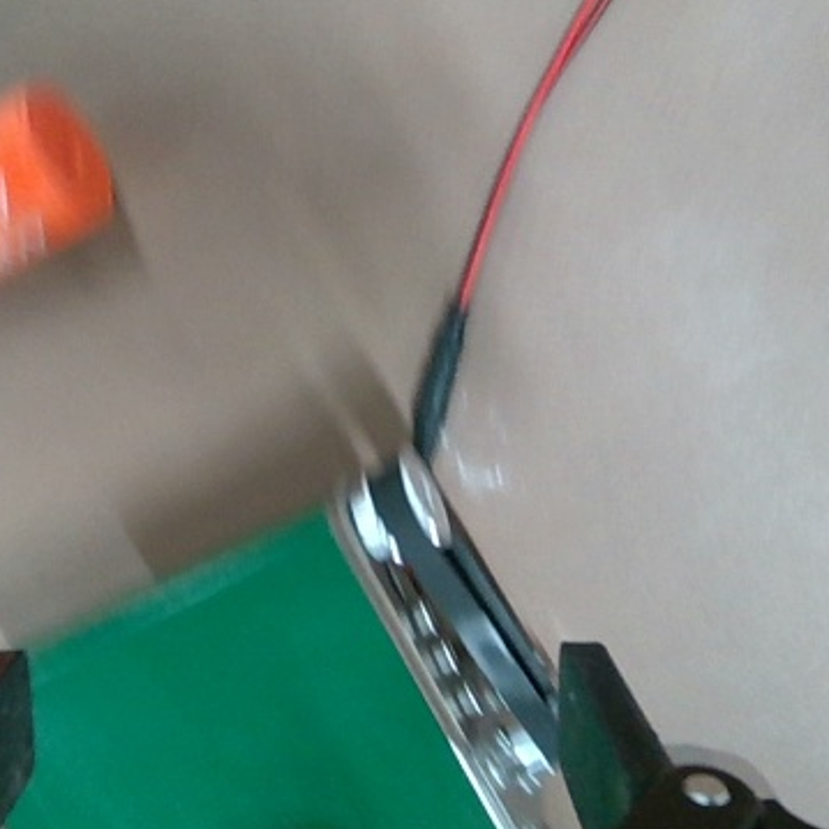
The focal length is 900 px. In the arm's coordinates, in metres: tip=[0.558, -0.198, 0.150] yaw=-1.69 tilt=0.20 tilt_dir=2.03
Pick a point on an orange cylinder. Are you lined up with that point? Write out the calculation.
Orange cylinder: at (3, 188)
Where the gripper would land: (376, 475)
Gap right in the image ≈ -0.121 m
Gap up in the image ≈ 0.083 m
Image right, in the arm's axes = (cos(yaw), sin(yaw)) = (cos(-1.69), sin(-1.69)) = (-0.119, -0.993)
Image up, in the arm's axes = (-sin(yaw), cos(yaw)) = (0.993, -0.119)
Move = gap right * image right + gap up * image up = -0.121 * (-0.119, -0.993) + 0.083 * (0.993, -0.119) = (0.097, 0.110) m
Target = tip + move = (0.558, -0.198) + (0.097, 0.110) = (0.655, -0.088) m
Length of the move = sqrt(0.097^2 + 0.110^2) = 0.147 m
Lined up (within 0.02 m)? 0.147 >= 0.02, so no
